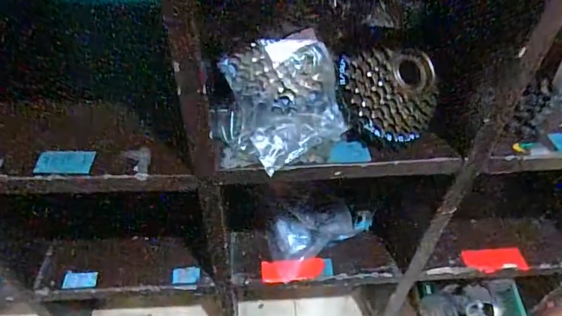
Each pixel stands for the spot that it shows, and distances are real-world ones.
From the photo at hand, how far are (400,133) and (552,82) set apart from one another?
17.9cm

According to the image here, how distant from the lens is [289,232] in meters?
0.552

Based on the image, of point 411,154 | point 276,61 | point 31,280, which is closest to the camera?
point 276,61

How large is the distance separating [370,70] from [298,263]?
0.268m

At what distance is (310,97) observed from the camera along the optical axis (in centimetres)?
37.3

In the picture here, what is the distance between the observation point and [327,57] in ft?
1.168

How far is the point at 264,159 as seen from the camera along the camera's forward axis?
0.356 m

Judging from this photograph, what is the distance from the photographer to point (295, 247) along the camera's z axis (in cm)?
54.9

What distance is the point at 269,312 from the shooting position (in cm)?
72.2

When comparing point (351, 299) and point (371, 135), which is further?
point (351, 299)

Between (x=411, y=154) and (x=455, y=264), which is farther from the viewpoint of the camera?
(x=455, y=264)

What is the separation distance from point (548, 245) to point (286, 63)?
0.438 metres

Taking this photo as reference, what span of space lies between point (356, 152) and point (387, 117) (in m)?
0.040

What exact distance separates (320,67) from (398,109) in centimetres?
7.1

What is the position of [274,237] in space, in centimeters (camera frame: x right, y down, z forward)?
(-0.8, 9.7, 56.5)

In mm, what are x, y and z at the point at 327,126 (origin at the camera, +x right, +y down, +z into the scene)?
(38, -26, 376)

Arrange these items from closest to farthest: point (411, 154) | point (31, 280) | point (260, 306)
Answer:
point (411, 154), point (31, 280), point (260, 306)

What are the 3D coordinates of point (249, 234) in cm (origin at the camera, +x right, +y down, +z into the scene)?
(-4.0, 9.6, 57.6)

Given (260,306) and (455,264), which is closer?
(455,264)

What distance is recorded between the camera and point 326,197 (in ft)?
1.744

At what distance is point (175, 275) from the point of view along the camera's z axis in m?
0.535

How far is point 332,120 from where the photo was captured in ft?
1.238

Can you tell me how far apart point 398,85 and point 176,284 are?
1.120 ft
